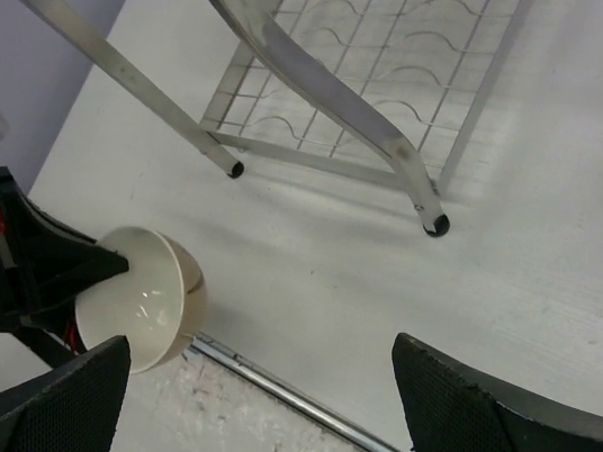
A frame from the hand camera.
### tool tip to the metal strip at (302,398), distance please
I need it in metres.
~0.305 metres

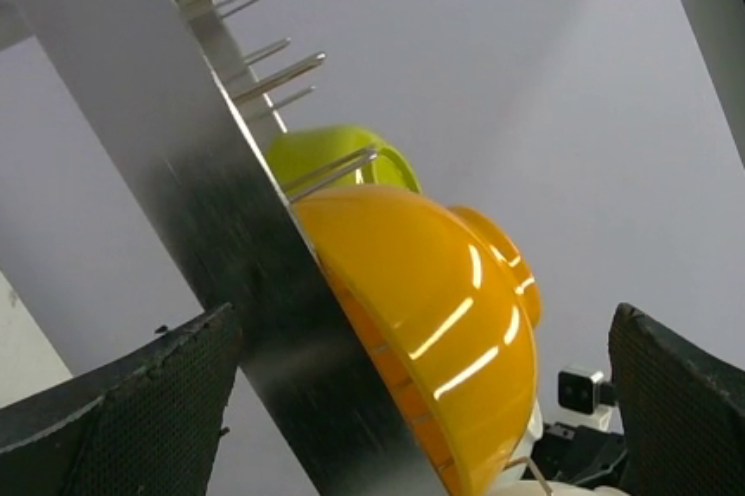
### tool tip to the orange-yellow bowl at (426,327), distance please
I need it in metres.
~0.034 metres

